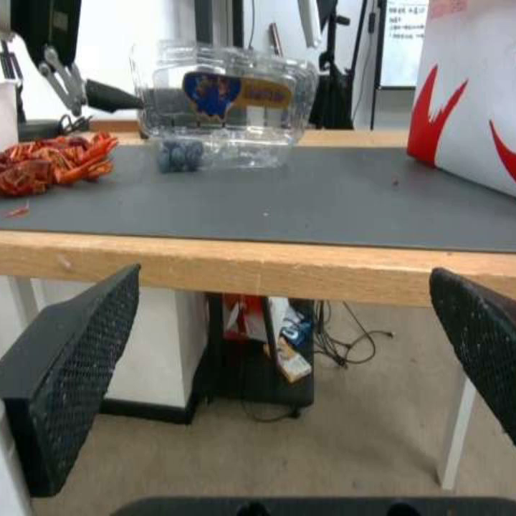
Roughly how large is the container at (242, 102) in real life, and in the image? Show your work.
Physical span ~ 20.8 cm
Opposite edges: (145, 107), (313, 99)
Span in the image = sqrt((313 - 145)**2 + (107 - 99)**2) = 168 px
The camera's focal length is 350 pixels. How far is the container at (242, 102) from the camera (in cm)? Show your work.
Depth = focal length * physical span / span in the image = 350 * 20.8 / 168 = 43.3 cm
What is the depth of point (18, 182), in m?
0.375
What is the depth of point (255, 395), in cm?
121.6
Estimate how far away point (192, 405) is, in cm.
122.9
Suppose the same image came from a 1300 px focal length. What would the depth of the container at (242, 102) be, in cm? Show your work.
Depth = focal length * physical span / span in the image = 1300 * 20.8 / 168 = 161.0 cm
